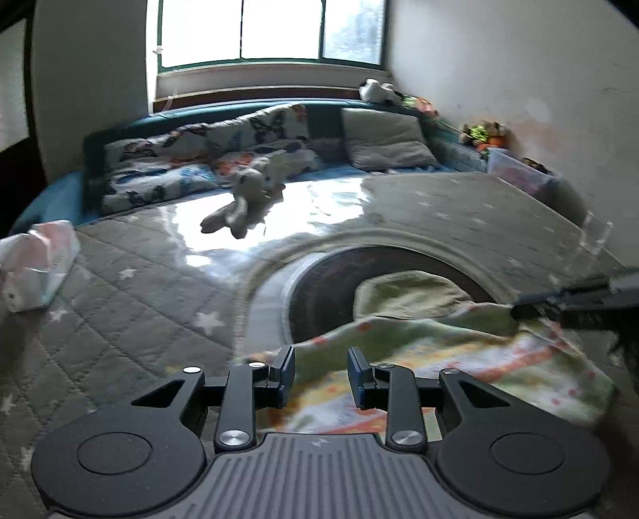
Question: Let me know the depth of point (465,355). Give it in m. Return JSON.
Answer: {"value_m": 0.21}

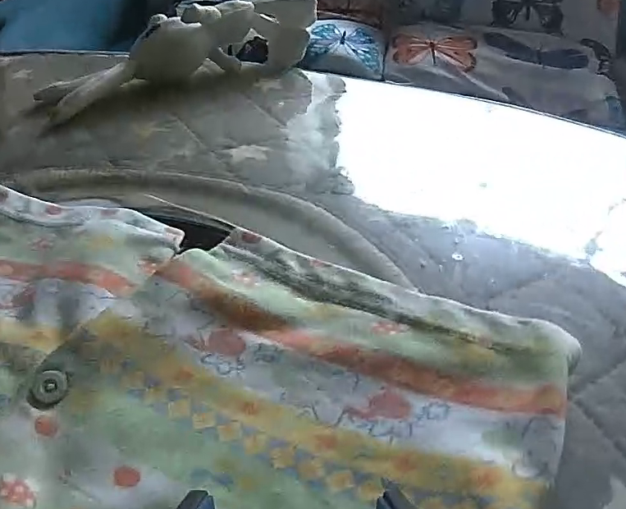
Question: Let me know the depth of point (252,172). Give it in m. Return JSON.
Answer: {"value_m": 0.33}

